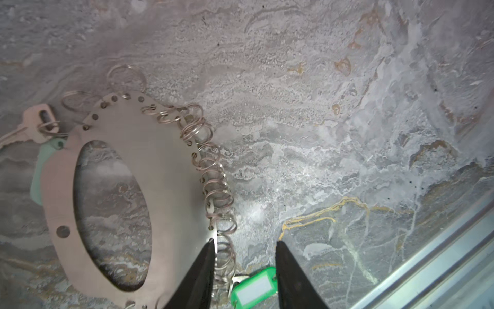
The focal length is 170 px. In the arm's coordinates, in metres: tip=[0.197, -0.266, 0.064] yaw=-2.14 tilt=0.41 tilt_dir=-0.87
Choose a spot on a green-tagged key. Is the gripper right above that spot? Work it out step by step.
Green-tagged key: pixel (254, 289)
Spot straight below the gripper: (235, 210)
Gap right in the picture ≈ 0.017 m
Gap up in the picture ≈ -0.070 m
Picture right, in the arm's axes = (cos(yaw), sin(yaw)) = (cos(-2.14), sin(-2.14)) = (-0.539, -0.842)
Picture up, in the arm's axes = (-sin(yaw), cos(yaw)) = (0.842, -0.539)
Move = gap right × picture right + gap up × picture up = 0.017 × (-0.539, -0.842) + (-0.070) × (0.842, -0.539) = (-0.068, 0.023) m
New position = tip + move = (0.197, -0.266) + (-0.068, 0.023) = (0.129, -0.243) m
Length of the move = √((-0.068)² + 0.023²) = 0.072 m
Lined up (within 0.02 m)? 0.072 ≥ 0.02, so no
